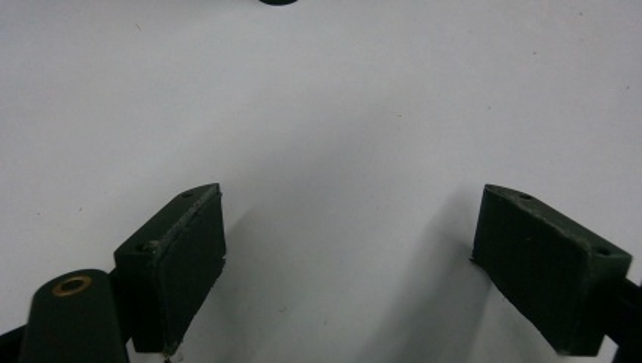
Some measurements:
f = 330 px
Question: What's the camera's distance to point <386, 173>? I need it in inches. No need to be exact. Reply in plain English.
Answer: 5 inches or so.

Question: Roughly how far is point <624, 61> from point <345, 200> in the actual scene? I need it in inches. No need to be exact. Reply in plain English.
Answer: approx 6 inches

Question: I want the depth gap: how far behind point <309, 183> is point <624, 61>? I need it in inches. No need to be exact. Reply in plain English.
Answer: by 1 inch

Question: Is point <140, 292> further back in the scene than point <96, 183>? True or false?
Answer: false

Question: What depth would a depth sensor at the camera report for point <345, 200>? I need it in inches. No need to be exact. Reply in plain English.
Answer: Depth: 4 inches.

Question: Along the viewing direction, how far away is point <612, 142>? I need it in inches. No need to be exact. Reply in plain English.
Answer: Maybe 5 inches.

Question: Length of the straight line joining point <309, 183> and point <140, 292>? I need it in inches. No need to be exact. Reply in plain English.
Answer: It comes to 3 inches.

